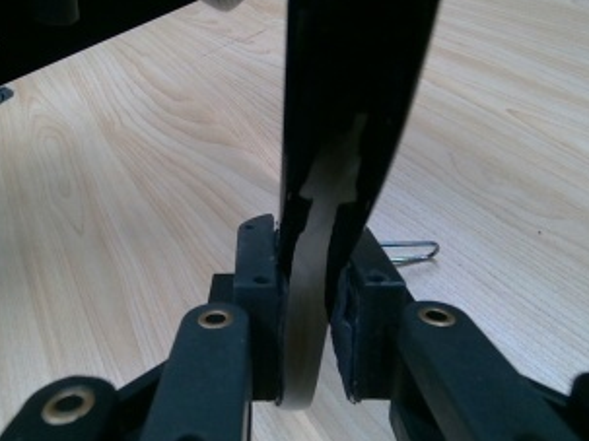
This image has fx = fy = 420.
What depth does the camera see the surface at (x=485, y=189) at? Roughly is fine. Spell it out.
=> Two hundred fifty-nine millimetres
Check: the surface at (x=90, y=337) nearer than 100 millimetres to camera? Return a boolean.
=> False
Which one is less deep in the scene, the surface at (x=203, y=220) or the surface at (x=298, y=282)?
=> The surface at (x=298, y=282)
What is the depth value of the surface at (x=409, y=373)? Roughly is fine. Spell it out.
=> Seventy-two millimetres
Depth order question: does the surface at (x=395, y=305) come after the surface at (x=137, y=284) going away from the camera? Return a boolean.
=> False
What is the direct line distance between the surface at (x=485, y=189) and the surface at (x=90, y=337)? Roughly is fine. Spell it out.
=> Two hundred forty-three millimetres
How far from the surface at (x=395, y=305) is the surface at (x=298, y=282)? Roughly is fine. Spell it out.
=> Eighteen millimetres
